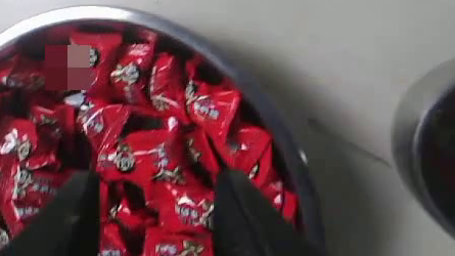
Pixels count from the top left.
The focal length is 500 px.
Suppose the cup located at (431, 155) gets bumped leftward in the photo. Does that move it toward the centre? Yes
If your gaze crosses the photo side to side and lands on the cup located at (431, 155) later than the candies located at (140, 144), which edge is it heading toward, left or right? Right
